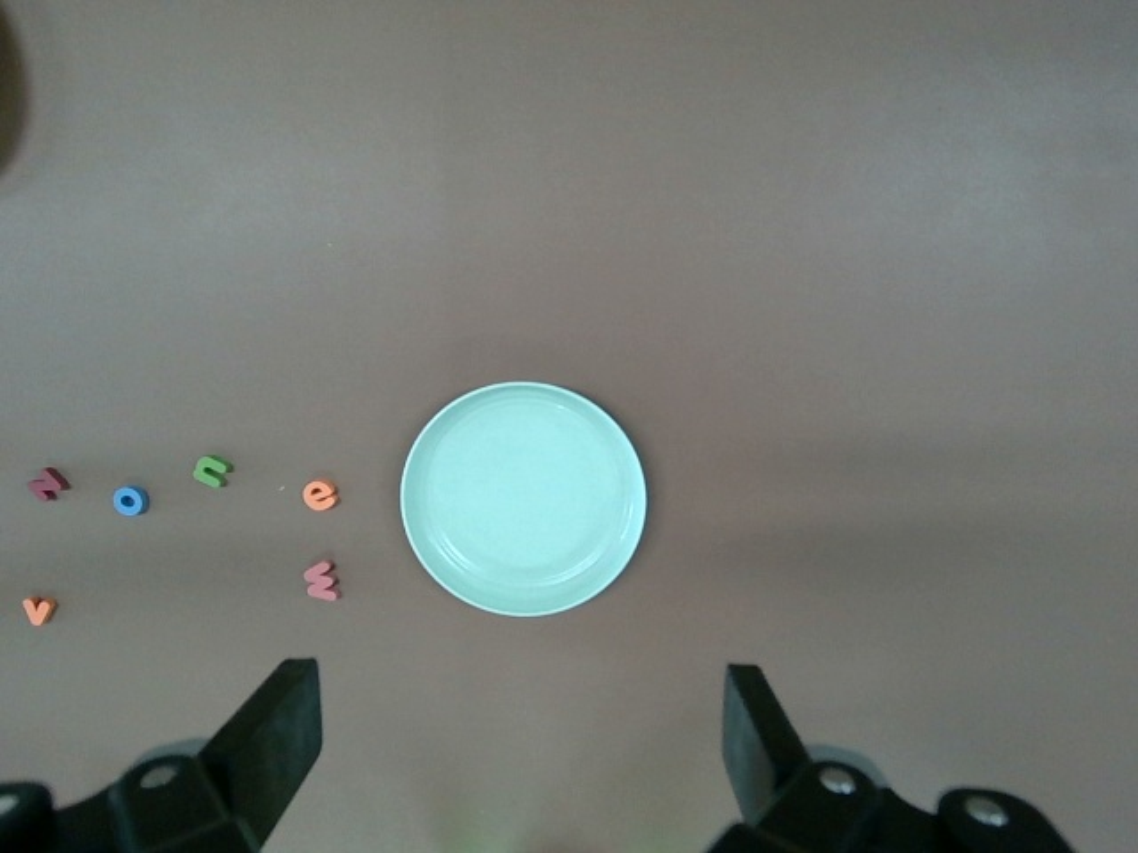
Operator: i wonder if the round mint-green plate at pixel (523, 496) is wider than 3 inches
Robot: Yes.
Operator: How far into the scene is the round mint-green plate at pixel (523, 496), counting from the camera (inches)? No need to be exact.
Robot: Approx. 23 inches.
